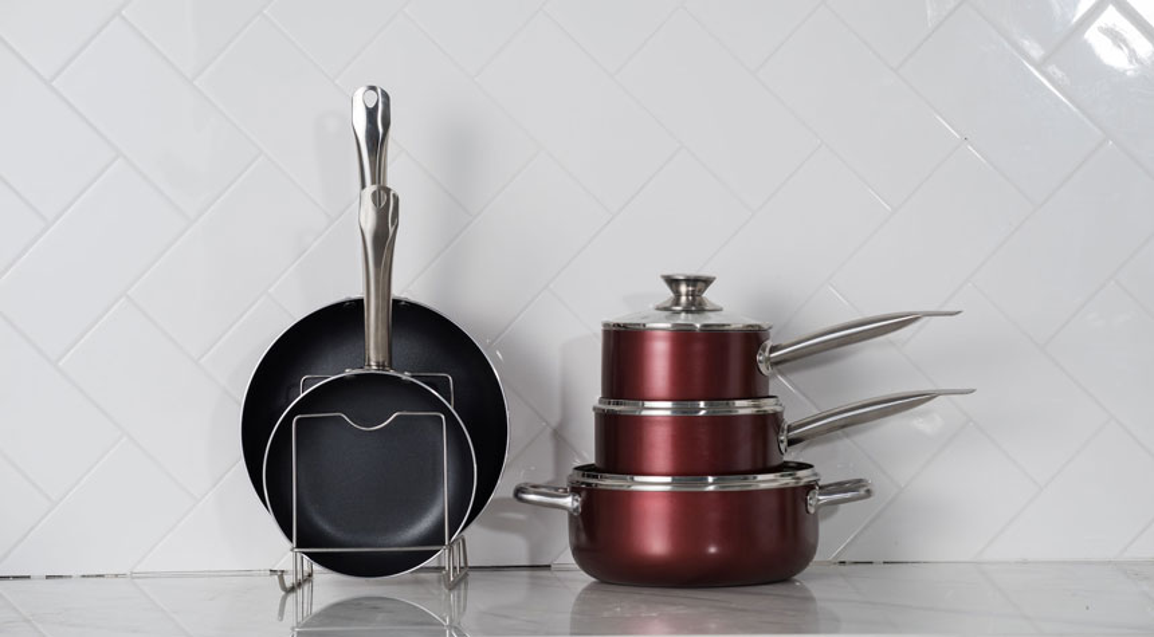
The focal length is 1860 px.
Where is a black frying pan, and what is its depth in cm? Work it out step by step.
Pixel: (371, 425)
Opposite edges: (366, 574), (375, 87)
Size in pixels = sqrt((375 - 366)^2 + (574 - 87)^2) = 487 px
Real size ≈ 46.0 cm
Depth = focal length * real size / size in pixels = 1860 * 46.0 / 487 = 175.7 cm
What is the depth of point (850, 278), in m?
1.874
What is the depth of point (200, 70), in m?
1.835
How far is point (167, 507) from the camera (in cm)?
182.3
